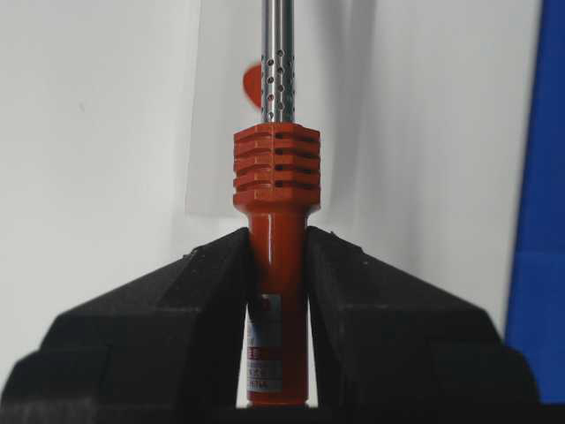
The spot at column 50, row 230: more than 50 centimetres from the lens or not?
A. No B. Yes
A.
The spot at column 270, row 299: more than 30 centimetres from the lens or not?
A. No B. Yes
A.
The soldering iron located at column 274, row 176: more than 7 centimetres from the lens or not?
A. Yes B. No
A.
The spot at column 303, row 315: more than 30 centimetres from the lens or not?
A. Yes B. No
B.
The spot at column 311, row 155: more than 6 centimetres from the lens or not?
A. Yes B. No
A.
